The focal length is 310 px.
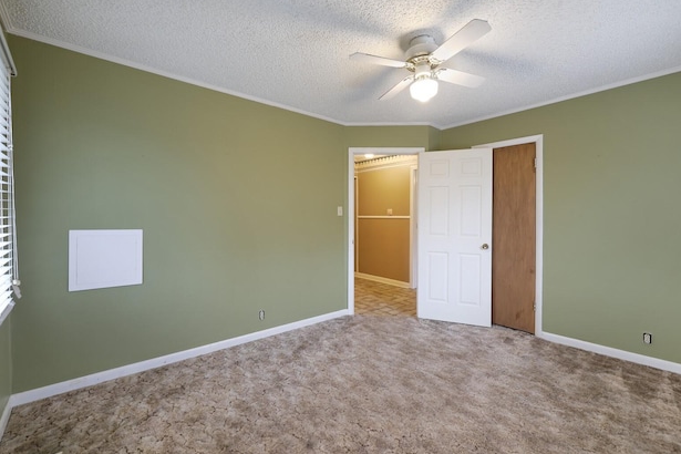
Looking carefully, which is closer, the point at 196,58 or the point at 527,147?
the point at 196,58

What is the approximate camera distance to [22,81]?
208 cm

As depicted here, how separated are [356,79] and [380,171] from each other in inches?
137

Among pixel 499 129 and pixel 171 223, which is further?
pixel 499 129

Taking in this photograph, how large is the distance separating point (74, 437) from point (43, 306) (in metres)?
0.93

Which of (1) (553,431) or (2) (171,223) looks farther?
(2) (171,223)

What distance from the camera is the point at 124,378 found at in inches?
95.7

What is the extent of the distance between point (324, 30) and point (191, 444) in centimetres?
261

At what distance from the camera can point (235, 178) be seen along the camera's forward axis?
304cm

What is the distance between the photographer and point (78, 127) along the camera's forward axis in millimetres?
2270

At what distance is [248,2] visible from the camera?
1768mm

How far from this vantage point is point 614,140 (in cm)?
277

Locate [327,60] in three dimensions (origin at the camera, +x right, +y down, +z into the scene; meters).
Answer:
(-0.10, -1.30, 2.39)

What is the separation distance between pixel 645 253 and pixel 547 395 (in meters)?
1.57

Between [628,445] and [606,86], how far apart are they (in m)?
2.86

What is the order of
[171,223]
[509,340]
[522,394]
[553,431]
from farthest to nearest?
1. [509,340]
2. [171,223]
3. [522,394]
4. [553,431]

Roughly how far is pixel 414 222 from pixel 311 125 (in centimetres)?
269

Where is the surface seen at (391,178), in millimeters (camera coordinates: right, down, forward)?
(985, -930, 5902)

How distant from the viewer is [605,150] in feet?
9.24

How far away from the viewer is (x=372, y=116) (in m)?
3.68

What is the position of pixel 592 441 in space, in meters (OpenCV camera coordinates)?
(1.42, 1.20, 1.73)

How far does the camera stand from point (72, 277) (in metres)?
2.27

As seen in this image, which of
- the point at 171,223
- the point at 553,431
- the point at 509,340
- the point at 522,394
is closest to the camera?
the point at 553,431
